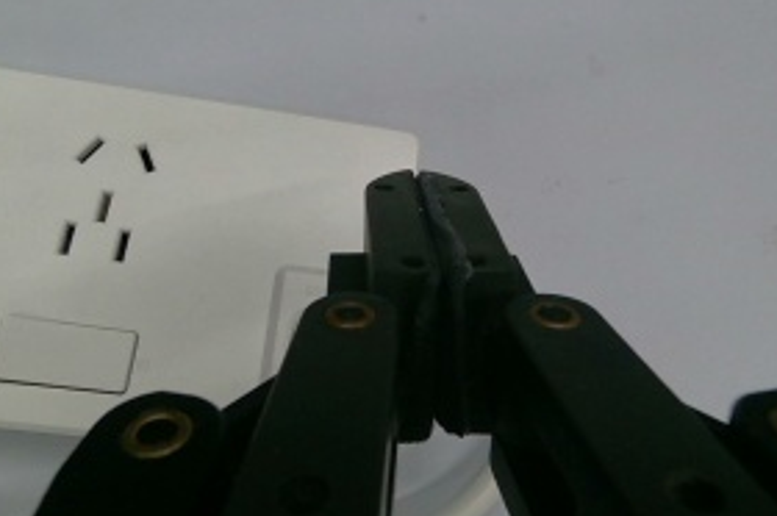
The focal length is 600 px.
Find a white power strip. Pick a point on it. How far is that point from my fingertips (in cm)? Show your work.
Where the fingertips would meet: pixel (429, 254), depth ≈ 11.2 cm
White power strip: pixel (62, 237), depth ≈ 14.1 cm
Ahead = object depth - fingertip depth = 14.1 - 11.2 = 2.9 cm
Right of the fingertips ≈ -8.4 cm
Down from the fingertips ≈ -0.2 cm
Total distance = √(ahead² + right² + down²) = √(2.9² + (-8.4)² + (-0.2)²) = 8.9 cm
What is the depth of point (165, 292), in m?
0.140
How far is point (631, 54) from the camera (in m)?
0.218
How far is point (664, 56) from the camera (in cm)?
22.0
